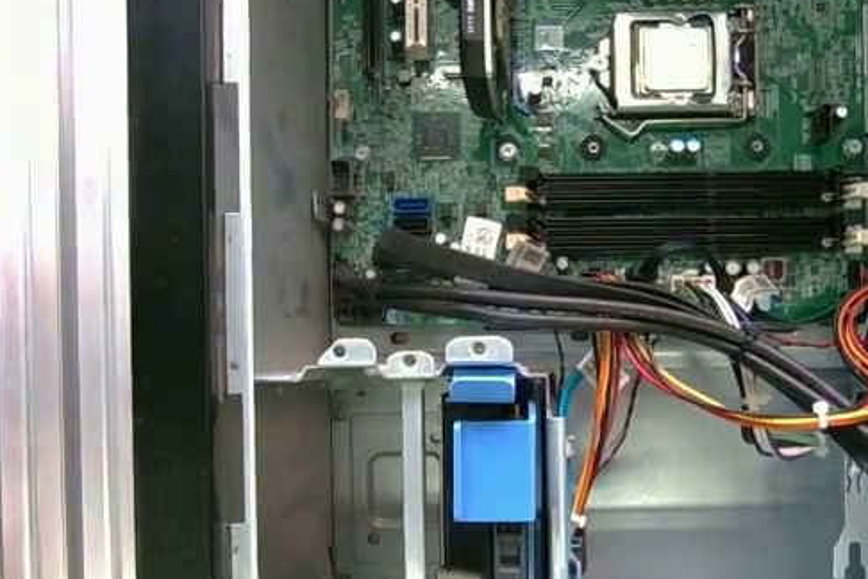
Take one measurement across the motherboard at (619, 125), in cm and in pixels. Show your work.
True size ≈ 24.5 cm
Edges: (331, 125), (865, 125)
Size in the image = 865 − 331 = 534 px
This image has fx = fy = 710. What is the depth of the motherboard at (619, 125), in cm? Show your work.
Depth = focal length × true size / size in the image = 710 × 24.5 / 534 = 32.6 cm
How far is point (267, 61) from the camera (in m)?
0.246
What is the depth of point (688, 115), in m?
0.320
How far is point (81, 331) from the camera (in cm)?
33.8
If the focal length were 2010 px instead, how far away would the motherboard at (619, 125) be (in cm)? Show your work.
Depth = focal length × true size / size in the image = 2010 × 24.5 / 534 = 92.2 cm
